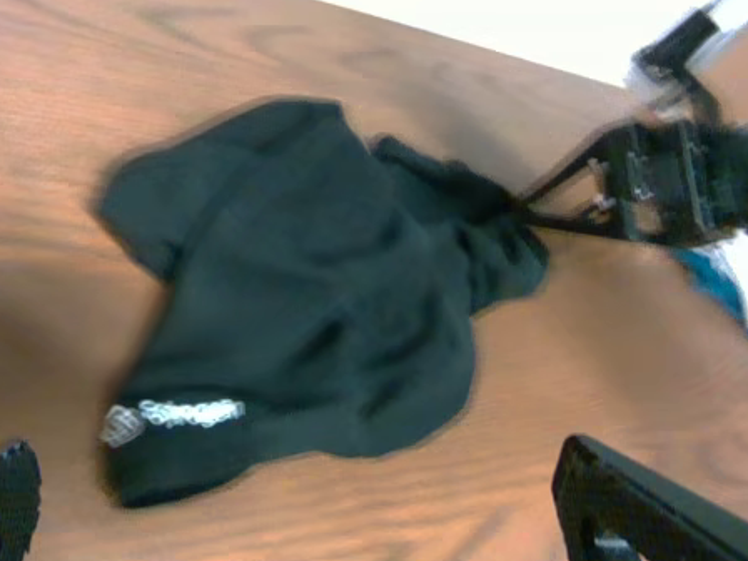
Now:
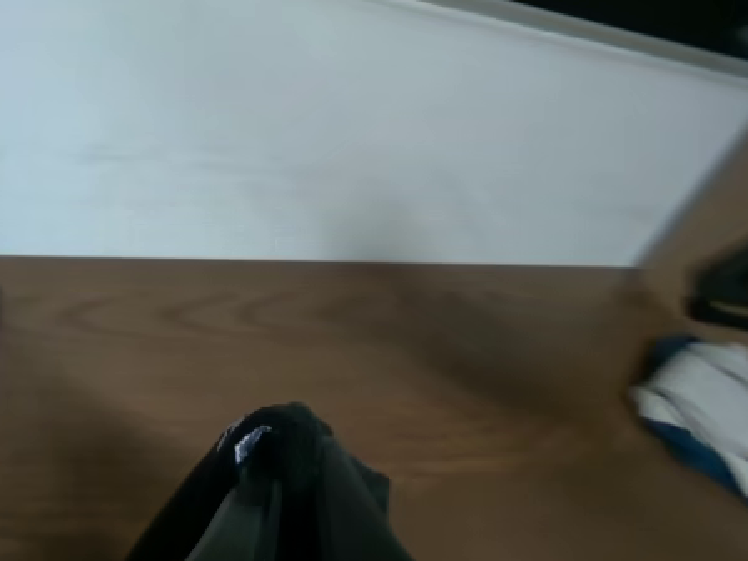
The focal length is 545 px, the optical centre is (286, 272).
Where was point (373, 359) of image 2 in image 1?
[401, 125]
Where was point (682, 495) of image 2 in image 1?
[691, 315]
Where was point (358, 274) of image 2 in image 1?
[383, 28]
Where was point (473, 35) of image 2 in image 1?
out of view
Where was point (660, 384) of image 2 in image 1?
hidden
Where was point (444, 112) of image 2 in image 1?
out of view
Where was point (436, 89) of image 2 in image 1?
out of view
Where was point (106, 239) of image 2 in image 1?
out of view
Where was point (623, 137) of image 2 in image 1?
out of view
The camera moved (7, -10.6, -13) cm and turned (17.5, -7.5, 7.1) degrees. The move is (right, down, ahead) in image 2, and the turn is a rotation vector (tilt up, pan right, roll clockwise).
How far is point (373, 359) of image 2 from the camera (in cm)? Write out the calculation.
In image 1: (401, 125)
Lens distortion: small
Corrected for the turn = (401, 125) rotated by (-17.5, 7.5, -7.1) degrees = (463, 275)
Parallax in x = 463 − 373 = 90 px
Pixels from centre = 463 − 286 = 177 px
Depth = (focal length × move right − pixels from centre × move ahead) / parallax = (545 × 7 − 177 × (-13)) / 90 = (3815 − (-2301)) / 90 = 6116 / 90 = 68.0 cm
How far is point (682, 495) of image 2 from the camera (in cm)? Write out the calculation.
In image 1: (691, 315)
Lens distortion: small
Corrected for the turn = (691, 315) rotated by (-17.5, 7.5, -7.1) degrees = (861, 441)
Parallax in x = 861 − 682 = 179 px
Pixels from centre = 861 − 286 = 575 px
Depth = (focal length × move right − pixels from centre × move ahead) / parallax = (545 × 7 − 575 × (-13)) / 179 = (3815 − (-7475)) / 179 = 11290 / 179 = 63.1 cm
